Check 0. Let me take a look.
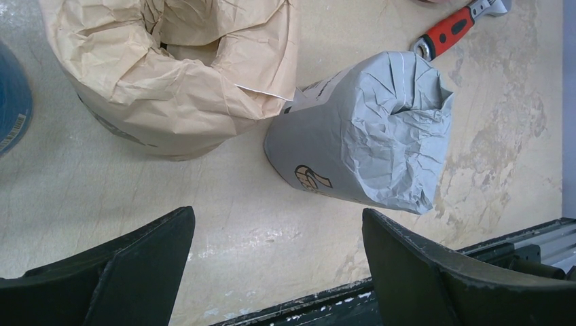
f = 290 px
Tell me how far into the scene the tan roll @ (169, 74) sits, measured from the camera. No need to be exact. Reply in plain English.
The tan roll @ (169, 74) has a depth from the camera of 11 centimetres.
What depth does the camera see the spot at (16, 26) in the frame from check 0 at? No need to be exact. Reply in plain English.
The spot at (16, 26) in the frame from check 0 has a depth from the camera of 19 centimetres.
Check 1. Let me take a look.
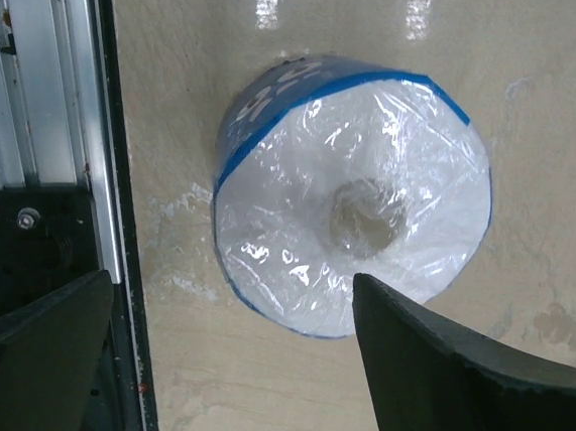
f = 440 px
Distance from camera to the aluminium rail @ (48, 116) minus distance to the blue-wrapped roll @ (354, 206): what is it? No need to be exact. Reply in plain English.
The aluminium rail @ (48, 116) is farther from the camera than the blue-wrapped roll @ (354, 206) by 6 centimetres.
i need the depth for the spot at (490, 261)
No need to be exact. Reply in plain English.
The camera is separated from the spot at (490, 261) by 32 centimetres.
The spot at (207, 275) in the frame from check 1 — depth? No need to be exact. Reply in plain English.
The distance between the camera and the spot at (207, 275) in the frame from check 1 comes out to 29 centimetres.
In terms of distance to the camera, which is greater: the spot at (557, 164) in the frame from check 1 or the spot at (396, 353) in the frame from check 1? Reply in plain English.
Measured from the camera, the farther of the spot at (557, 164) in the frame from check 1 and the spot at (396, 353) in the frame from check 1 is the spot at (557, 164) in the frame from check 1.
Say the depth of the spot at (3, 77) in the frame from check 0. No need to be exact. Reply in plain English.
Seen from the camera, the spot at (3, 77) in the frame from check 0 lies at a depth of 15 centimetres.
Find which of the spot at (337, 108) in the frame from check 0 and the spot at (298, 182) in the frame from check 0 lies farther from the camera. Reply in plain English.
Comparing the spot at (298, 182) in the frame from check 0 and the spot at (337, 108) in the frame from check 0, the more distant object is the spot at (298, 182) in the frame from check 0.
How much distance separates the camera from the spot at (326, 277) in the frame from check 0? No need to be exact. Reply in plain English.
The picture puts the spot at (326, 277) in the frame from check 0 at a depth of 31 centimetres.
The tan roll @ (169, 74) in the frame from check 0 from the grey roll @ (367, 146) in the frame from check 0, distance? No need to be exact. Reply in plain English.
The 3D distance between the tan roll @ (169, 74) in the frame from check 0 and the grey roll @ (367, 146) in the frame from check 0 comes to 11 centimetres.
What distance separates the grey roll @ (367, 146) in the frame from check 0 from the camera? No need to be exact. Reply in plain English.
The estimated depth of the grey roll @ (367, 146) in the frame from check 0 from the camera is 17 centimetres.
